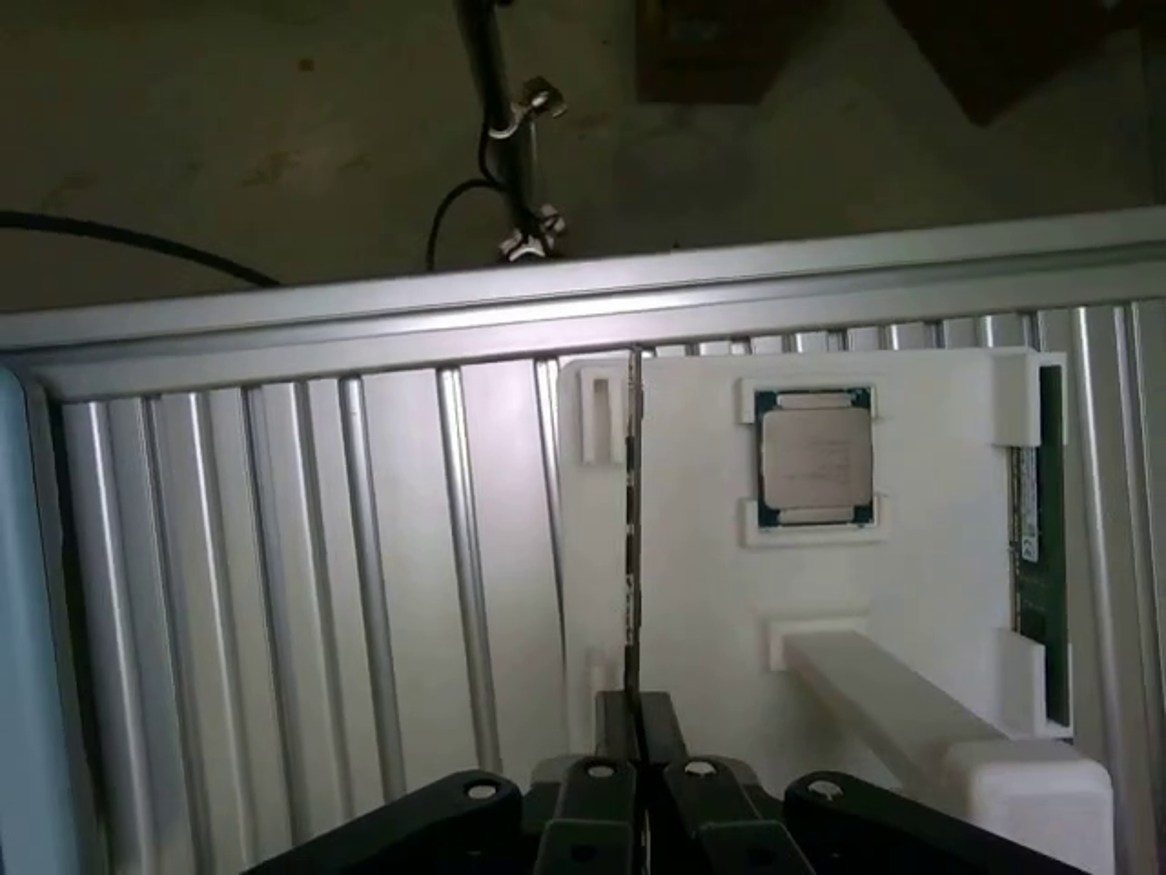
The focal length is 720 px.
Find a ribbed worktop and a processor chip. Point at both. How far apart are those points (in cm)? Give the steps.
Ribbed worktop: at (276, 584), depth ≈ 28.8 cm
Processor chip: at (815, 458), depth ≈ 27.2 cm
Difference in the image plane ≈ 21.8 cm
Depth difference = 28.8 - 27.2 = 1.6 cm
Total distance = √(difference in the image plane² + depth difference²) = √(21.8² + 1.6²) = 21.9 cm
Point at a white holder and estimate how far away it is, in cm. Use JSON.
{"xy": [911, 604], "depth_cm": 28.5}
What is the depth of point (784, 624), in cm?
28.3
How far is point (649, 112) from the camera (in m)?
1.152
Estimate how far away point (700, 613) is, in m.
0.283
